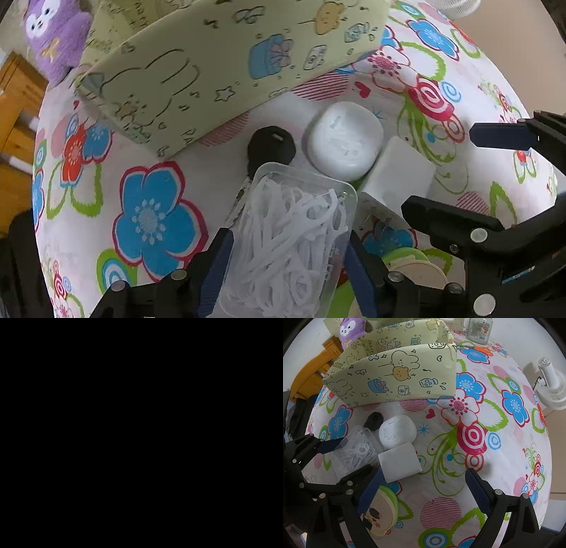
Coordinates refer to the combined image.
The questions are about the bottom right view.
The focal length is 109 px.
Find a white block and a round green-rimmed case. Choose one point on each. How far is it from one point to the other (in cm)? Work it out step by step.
White block: at (400, 462), depth: about 12.4 cm
Round green-rimmed case: at (382, 508), depth: about 11.5 cm
Gap in the image plane: about 7.1 cm
Depth gap = 12.4 - 11.5 = 0.9 cm
Straight-line distance = sqrt(gap in the image plane^2 + depth gap^2) = sqrt(7.1^2 + 0.9^2) = 7.2 cm
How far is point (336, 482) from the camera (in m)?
0.147
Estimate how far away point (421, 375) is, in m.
0.113
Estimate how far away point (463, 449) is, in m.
0.145
